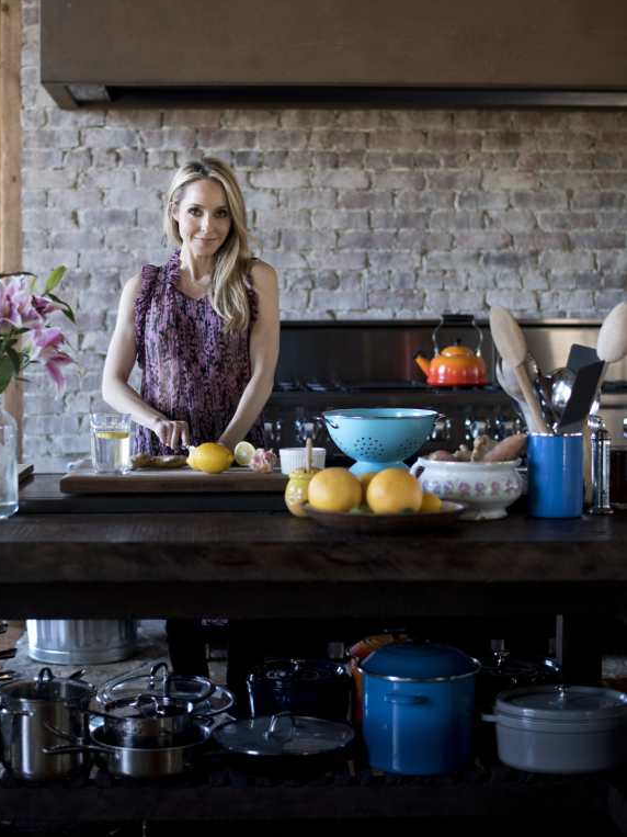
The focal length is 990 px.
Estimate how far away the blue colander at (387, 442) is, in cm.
172.7
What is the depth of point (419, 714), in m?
1.684
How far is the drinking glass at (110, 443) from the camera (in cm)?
189.8
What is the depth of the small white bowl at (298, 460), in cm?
185.8
